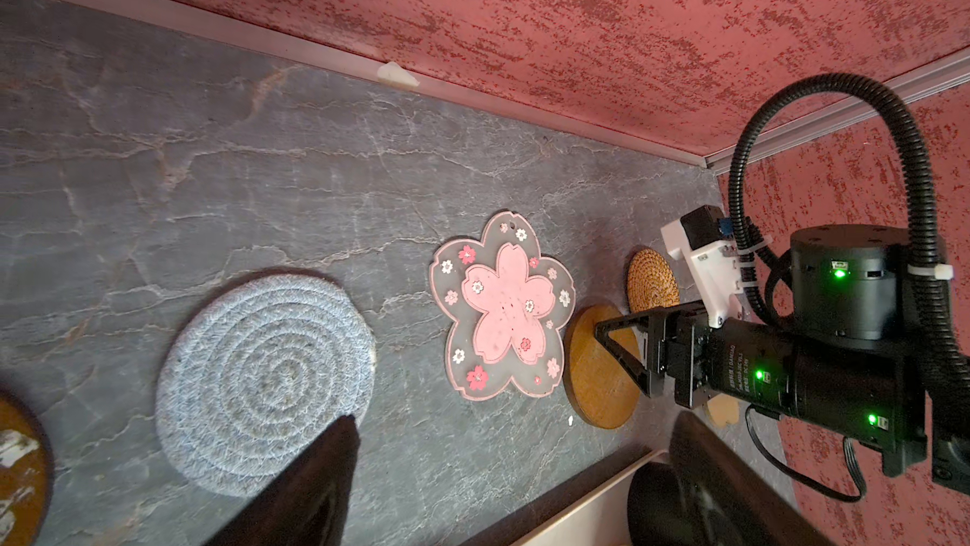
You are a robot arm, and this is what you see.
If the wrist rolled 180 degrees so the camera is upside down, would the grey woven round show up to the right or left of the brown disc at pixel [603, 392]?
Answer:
right
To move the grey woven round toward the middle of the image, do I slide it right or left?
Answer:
right
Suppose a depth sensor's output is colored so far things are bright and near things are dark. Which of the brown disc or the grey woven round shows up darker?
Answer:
the grey woven round
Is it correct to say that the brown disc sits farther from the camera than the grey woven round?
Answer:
yes
